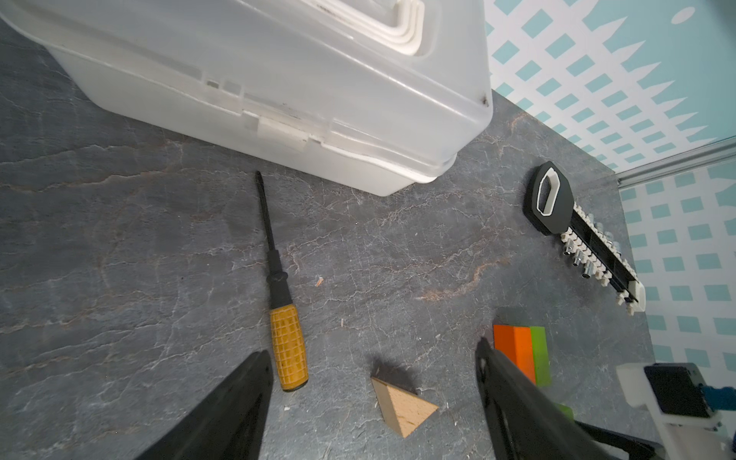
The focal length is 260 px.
**what is distance of the yellow-handled screwdriver at <284, 342> to the camera
1: 6.2 centimeters 2: 31.8 centimeters 3: 10.7 centimeters 4: 18.4 centimeters**
4

**I need to know which of pixel <585, 396> and the tan triangular block at <401, 401> is farther from the camera.
1: pixel <585, 396> 2: the tan triangular block at <401, 401>**
1

**Can you tell me whether pixel <522, 41> or pixel <439, 411> is closer to the camera?
1: pixel <439, 411> 2: pixel <522, 41>**
1

**what is distance of pixel <539, 200> to the camera
1: 19.5 centimeters 2: 13.4 centimeters 3: 41.4 centimeters 4: 28.4 centimeters**
3

**Pixel <468, 96> — depth?
1: 15.9 centimeters 2: 33.6 centimeters**
1

**Is pixel <388, 53> in front of pixel <164, 417>, as seen from the camera?
1: Yes 2: No**
1

**How long would a straight line from the tan triangular block at <401, 401> to pixel <522, 41> be?
1: 251.4 centimeters 2: 145.8 centimeters 3: 84.5 centimeters 4: 49.0 centimeters**
4

**Please determine how far apart the yellow-handled screwdriver at <284, 342> and pixel <164, 417> are.
1: 8.0 centimeters 2: 12.8 centimeters**
1

